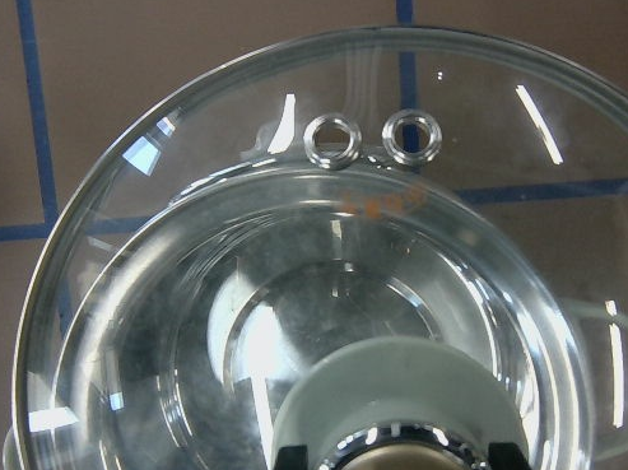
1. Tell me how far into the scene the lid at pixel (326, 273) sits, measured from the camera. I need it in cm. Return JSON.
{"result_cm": 27}
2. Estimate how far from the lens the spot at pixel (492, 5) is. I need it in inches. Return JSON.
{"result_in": 14}
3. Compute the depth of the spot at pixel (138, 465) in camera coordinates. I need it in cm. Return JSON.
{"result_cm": 22}
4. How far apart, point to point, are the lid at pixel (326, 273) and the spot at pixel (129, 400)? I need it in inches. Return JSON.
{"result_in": 4}
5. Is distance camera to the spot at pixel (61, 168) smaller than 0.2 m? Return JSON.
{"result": false}
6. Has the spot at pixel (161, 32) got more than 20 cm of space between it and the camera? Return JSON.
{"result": true}
